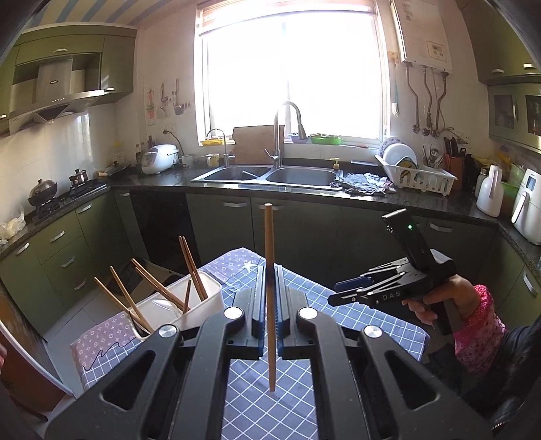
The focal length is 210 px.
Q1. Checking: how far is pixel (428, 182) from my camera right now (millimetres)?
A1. It's about 826 mm away.

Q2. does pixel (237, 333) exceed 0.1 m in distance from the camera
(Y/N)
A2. N

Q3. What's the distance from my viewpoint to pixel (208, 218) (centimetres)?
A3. Pixel (208, 218) sits about 109.6 cm away.

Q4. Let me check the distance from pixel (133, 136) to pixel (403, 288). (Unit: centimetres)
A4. That's roughly 228.3 cm.

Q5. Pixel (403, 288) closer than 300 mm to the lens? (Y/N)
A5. Y

